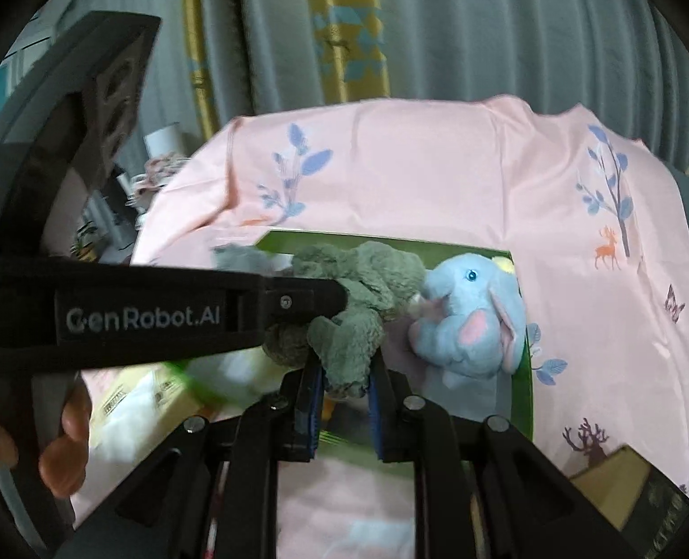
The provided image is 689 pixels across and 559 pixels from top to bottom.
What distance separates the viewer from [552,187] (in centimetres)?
31.7

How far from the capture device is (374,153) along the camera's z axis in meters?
0.411

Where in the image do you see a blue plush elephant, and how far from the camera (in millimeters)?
[471, 319], 159 millimeters

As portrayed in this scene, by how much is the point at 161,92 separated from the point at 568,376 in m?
1.536

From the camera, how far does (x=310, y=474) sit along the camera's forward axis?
16.4 cm

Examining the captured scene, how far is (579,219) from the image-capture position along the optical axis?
11.62 inches

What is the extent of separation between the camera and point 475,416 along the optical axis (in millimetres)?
180

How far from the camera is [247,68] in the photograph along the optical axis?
76.0 centimetres

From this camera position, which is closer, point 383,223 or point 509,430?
point 509,430

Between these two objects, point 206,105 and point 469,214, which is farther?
point 206,105

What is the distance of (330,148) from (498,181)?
0.282 metres

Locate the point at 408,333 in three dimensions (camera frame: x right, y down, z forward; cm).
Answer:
(5.4, 4.6, 22.4)

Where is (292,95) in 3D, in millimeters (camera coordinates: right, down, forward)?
(-179, -631, 777)

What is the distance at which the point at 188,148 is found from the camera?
3.229 feet

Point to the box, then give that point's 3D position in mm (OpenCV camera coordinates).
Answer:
(522, 391), at (111, 70, 134)

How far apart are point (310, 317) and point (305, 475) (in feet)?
0.474

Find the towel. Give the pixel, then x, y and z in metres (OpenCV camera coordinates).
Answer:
[364,293], at (0.009, 0.006, 0.121)

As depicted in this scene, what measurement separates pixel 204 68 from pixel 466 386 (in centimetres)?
121.3

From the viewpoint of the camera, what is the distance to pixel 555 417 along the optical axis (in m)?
0.157

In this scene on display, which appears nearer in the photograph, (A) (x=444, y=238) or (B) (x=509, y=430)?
(B) (x=509, y=430)
